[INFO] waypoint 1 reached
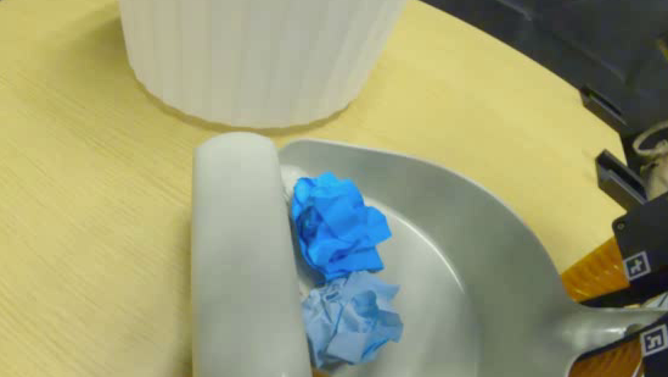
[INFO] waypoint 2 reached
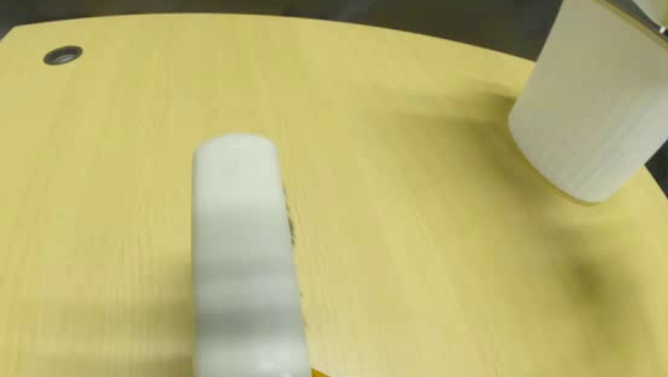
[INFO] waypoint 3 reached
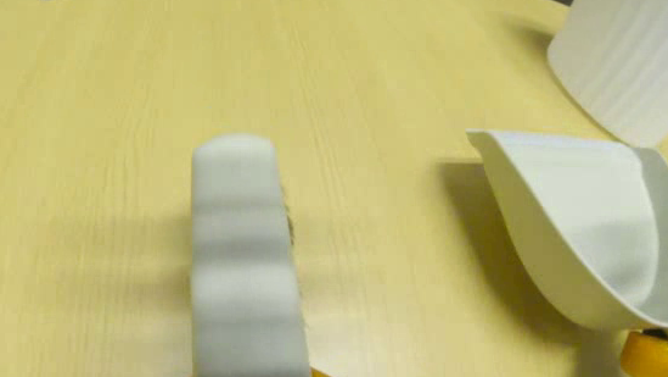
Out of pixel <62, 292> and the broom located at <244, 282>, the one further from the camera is pixel <62, 292>.
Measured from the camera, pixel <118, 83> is 28.1 centimetres away.
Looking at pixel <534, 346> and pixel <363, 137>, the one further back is pixel <363, 137>.
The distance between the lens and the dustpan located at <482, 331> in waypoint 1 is 20.7 centimetres.
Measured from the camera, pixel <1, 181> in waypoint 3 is 20.9 centimetres away.
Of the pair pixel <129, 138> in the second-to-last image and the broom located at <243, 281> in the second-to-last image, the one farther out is pixel <129, 138> in the second-to-last image.
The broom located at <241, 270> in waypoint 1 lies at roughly 11.6 centimetres from the camera.
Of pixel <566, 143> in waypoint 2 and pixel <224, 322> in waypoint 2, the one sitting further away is pixel <566, 143> in waypoint 2.
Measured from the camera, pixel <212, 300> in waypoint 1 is 11.1 centimetres away.
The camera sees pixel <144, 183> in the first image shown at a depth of 20.2 centimetres.
